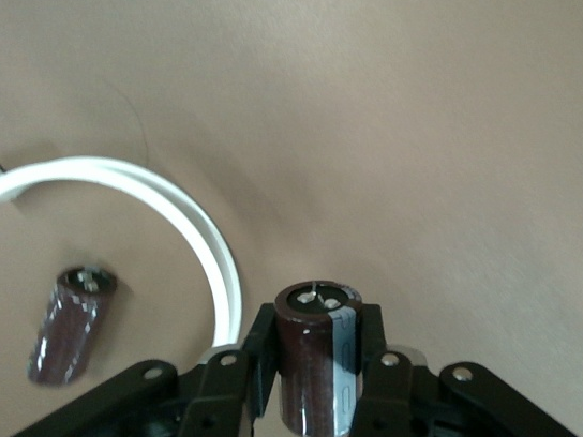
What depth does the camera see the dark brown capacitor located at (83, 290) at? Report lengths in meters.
about 0.223 m
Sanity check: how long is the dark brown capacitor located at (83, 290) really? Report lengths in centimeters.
about 6.7 cm
